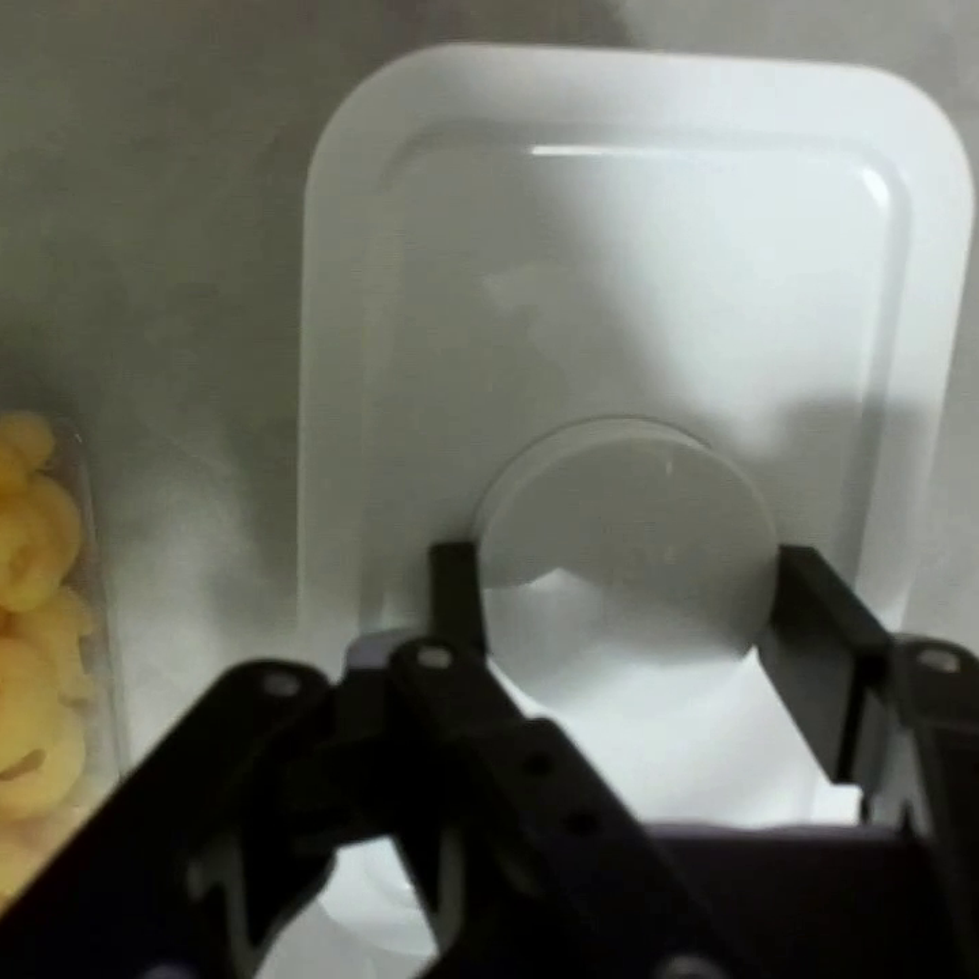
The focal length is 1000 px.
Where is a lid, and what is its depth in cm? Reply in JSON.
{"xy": [632, 235], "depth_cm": 15.5}
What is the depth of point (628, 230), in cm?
15.4
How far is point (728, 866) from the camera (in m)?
0.091
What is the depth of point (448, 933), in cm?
10.7
